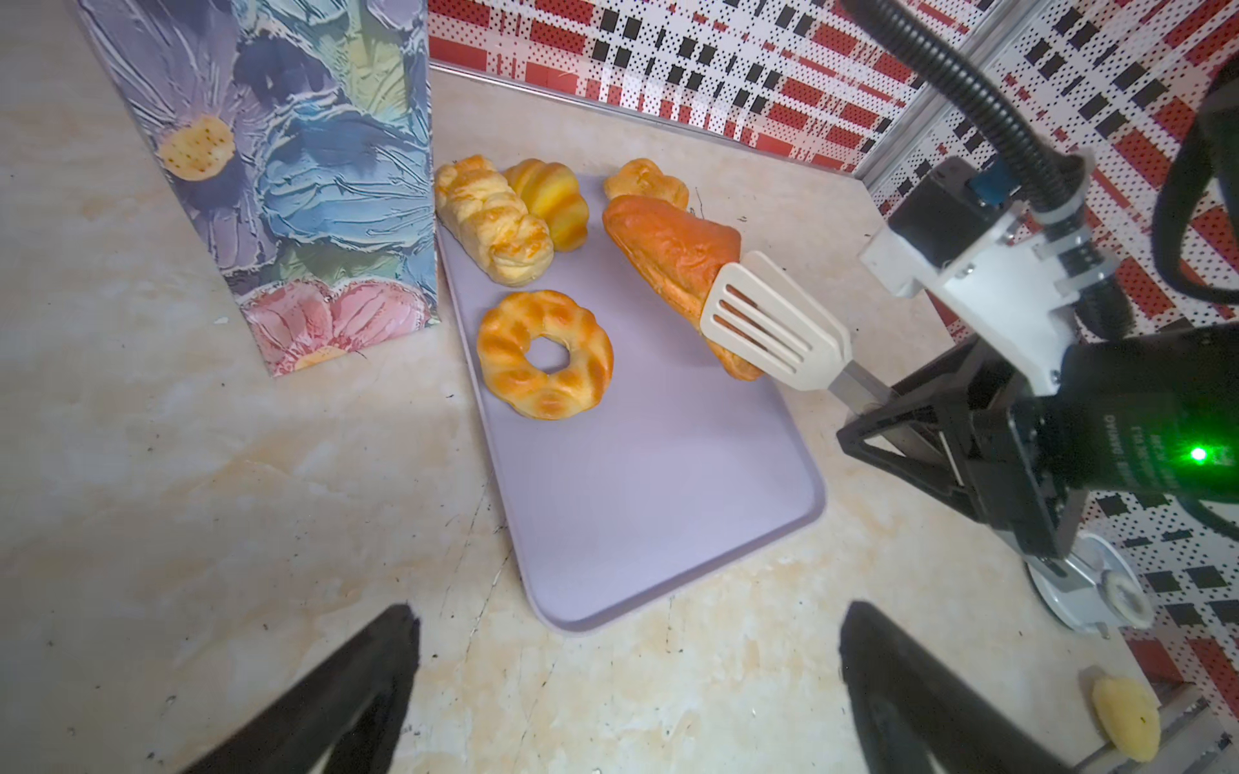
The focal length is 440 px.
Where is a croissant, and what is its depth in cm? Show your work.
Pixel: (501, 235)
Endpoints: (442, 167), (540, 275)
Apparent span = √((540 - 442)² + (275 - 167)²) = 146 px
Real span ≈ 11.2 cm
Depth = focal length · real span / apparent span = 440 · 11.2 / 146 = 33.8 cm
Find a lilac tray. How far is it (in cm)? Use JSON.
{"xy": [643, 490], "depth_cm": 33.1}
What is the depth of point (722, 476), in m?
0.361
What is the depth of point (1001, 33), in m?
0.587
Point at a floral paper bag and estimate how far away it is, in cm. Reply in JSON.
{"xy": [277, 95], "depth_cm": 16.7}
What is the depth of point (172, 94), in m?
0.148
